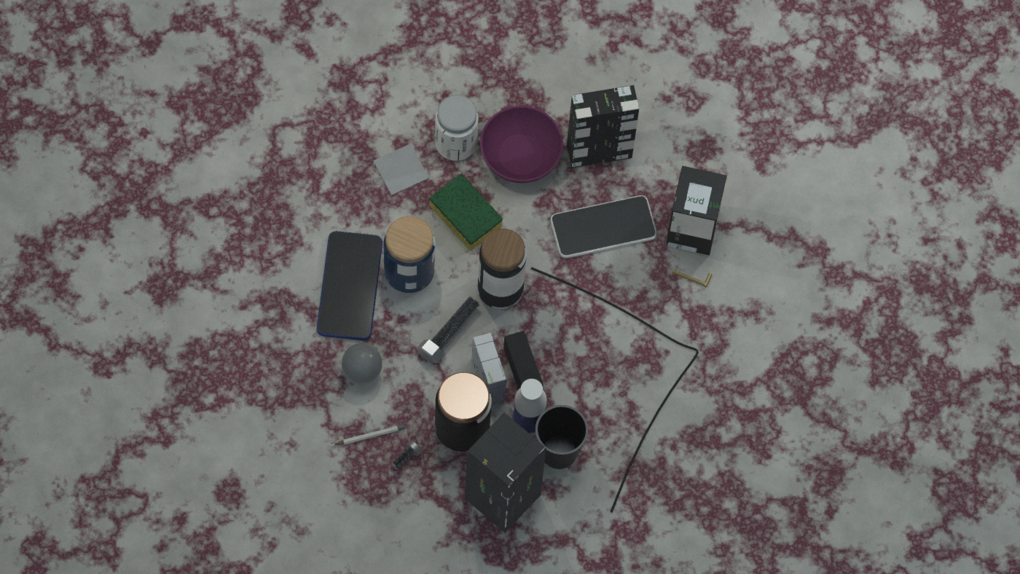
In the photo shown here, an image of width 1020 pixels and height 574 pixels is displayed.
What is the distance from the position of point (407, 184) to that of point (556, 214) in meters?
0.22

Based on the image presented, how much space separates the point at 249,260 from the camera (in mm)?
5235

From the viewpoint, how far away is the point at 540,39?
17.643 feet

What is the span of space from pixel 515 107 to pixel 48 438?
0.81 m

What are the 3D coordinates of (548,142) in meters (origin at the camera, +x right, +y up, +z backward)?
(0.054, 0.206, -5.302)

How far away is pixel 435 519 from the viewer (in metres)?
5.10

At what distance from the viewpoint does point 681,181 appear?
5161 mm

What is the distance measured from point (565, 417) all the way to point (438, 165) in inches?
17.46

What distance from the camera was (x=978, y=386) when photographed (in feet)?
17.04

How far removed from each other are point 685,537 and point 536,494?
21.2 centimetres

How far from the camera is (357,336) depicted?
5.19 meters

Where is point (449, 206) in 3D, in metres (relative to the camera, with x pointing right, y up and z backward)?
(-0.085, 0.113, -5.243)

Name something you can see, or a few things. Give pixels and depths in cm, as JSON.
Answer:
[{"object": "tile", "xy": [401, 169], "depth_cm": 529.1}, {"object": "box", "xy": [504, 472], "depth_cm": 492.0}]

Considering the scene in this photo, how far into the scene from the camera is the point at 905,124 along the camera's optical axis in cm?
534.4

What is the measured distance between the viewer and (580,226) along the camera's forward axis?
526.0 cm
